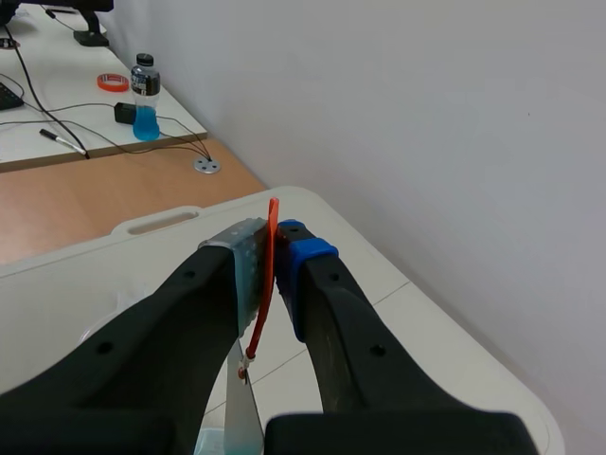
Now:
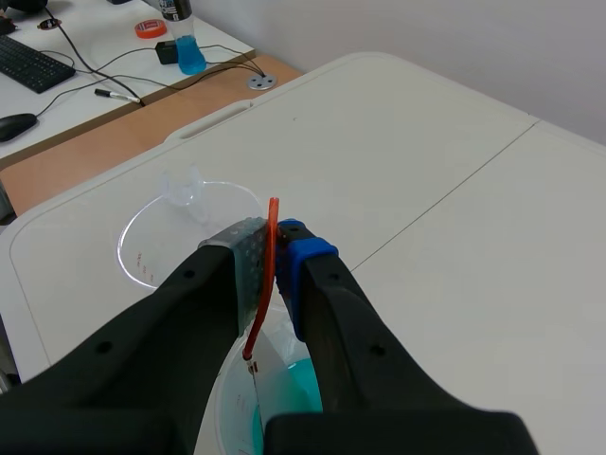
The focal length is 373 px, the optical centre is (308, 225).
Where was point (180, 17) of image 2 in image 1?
[147, 93]
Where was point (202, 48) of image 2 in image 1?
[158, 118]
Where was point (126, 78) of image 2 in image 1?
[76, 126]
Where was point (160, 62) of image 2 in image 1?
[115, 119]
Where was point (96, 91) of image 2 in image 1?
[41, 131]
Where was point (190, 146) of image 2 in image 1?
[138, 243]
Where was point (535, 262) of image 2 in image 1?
hidden
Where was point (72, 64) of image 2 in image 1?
[21, 95]
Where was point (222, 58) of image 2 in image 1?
[176, 132]
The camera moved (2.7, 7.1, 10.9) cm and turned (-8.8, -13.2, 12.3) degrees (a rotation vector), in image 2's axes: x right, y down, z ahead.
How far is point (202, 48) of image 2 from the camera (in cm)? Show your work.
Match in image 1: (158, 118)
Lens distortion: small
Corrected for the turn = (158, 118) rotated by (8.8, 13.2, -12.3) degrees = (221, 89)
Parallax in y = 89 − 48 = 41 px
Pixels from centre = 89 − 225 = -136 px
Depth = (focal length × move down − pixels from centre × move ahead) ÷ parallax = (373 × 7.1 − (-136) × 10.9) ÷ 41 = (2648.3 − (-1482.4)) ÷ 41 = 4130.7 ÷ 41 = 100.7 cm
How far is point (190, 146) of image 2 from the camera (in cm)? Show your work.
Match in image 1: (138, 243)
Lens distortion: small
Corrected for the turn = (138, 243) rotated by (8.8, 13.2, -12.3) degrees = (234, 211)
Parallax in y = 211 − 146 = 65 px
Pixels from centre = 211 − 225 = -14 px
Depth = (focal length × move down − pixels from centre × move ahead) ÷ parallax = (373 × 7.1 − (-14) × 10.9) ÷ 65 = (2648.3 − (-152.6)) ÷ 65 = 2800.9 ÷ 65 = 43.1 cm
